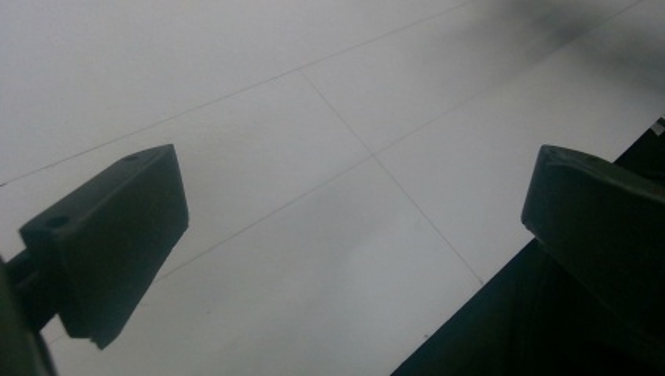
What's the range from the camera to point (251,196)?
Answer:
20.4cm
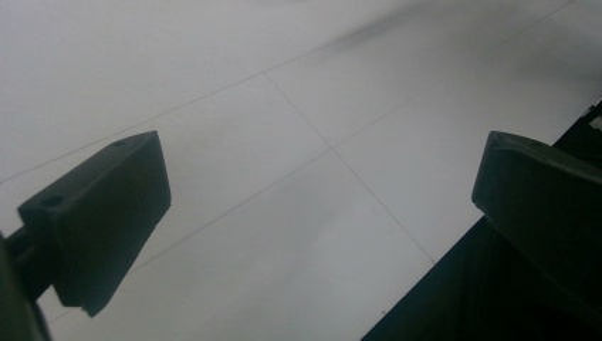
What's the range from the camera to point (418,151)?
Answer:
24.7cm
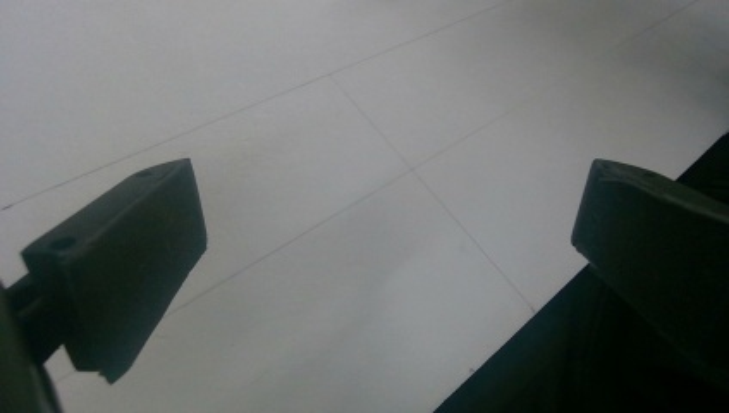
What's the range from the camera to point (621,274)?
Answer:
7.6cm
